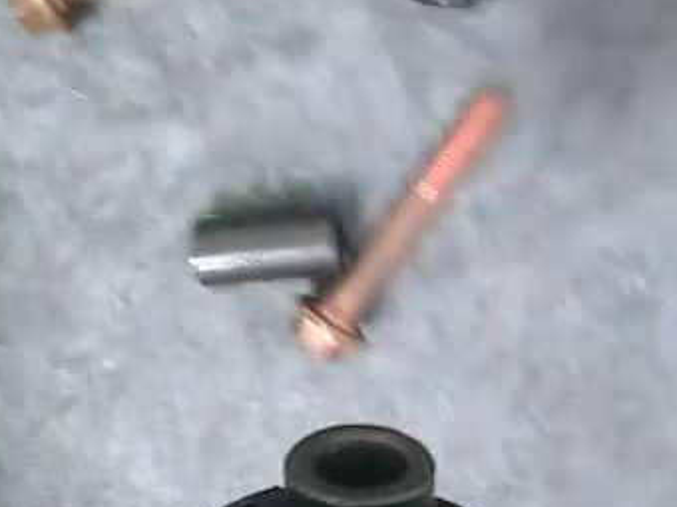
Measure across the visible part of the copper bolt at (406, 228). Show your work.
Physical size: about 7.4 cm
Edges: (310, 350), (507, 103)
Size in pixels = sqrt((507 - 310)^2 + (350 - 103)^2) = 316 px
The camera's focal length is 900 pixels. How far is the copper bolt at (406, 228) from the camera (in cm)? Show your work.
Distance from the camera = focal length * physical size / size in pixels = 900 * 7.4 / 316 = 21.1 cm
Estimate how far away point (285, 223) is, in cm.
21.0
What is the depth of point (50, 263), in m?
0.229
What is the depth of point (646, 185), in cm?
21.4
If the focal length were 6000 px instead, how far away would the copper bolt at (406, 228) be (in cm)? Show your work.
Distance from the camera = focal length * physical size / size in pixels = 6000 * 7.4 / 316 = 140.5 cm
